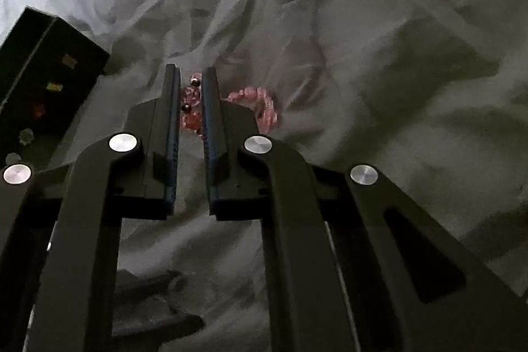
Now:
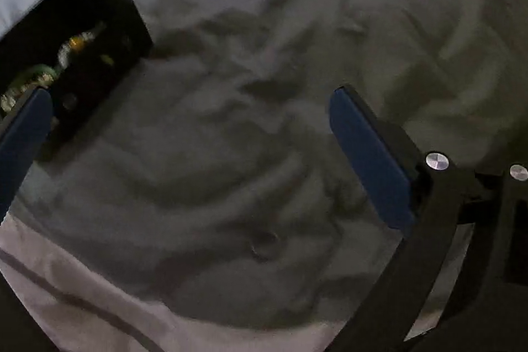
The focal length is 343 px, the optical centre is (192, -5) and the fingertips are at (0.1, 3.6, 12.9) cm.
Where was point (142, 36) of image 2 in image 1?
[91, 51]
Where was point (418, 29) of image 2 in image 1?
out of view
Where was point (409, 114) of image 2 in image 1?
[406, 116]
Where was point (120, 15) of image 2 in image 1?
[52, 37]
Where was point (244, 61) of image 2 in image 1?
[178, 61]
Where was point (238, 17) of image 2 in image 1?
[170, 4]
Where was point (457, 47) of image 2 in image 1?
out of view
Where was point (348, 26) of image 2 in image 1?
out of view
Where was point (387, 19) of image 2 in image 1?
out of view
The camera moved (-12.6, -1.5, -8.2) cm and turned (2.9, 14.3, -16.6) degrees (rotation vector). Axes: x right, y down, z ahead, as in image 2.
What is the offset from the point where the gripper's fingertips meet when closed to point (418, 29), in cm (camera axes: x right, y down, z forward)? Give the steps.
Match in image 1: out of view, so can't triangulate
Estimated depth ≈ 24.8 cm
Right of the camera ≈ 19.6 cm
Down from the camera ≈ 2.9 cm
Offset = (right, down, depth) - fingertips = (19.6, 2.9, 24.8) - (0.1, 3.6, 12.9) = (19.5, -0.7, 11.9) cm
Between the fingers? no
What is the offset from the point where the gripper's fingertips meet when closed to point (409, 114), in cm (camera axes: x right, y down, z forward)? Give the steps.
Match in image 1: (406, 116)
Lens distortion: too large to triangulate
Estimated depth ≈ 21.2 cm
Right of the camera ≈ 16.7 cm
Down from the camera ≈ 9.1 cm
Offset = (right, down, depth) - fingertips = (16.7, 9.1, 21.2) - (0.1, 3.6, 12.9) = (16.6, 5.5, 8.3) cm
Between the fingers? no
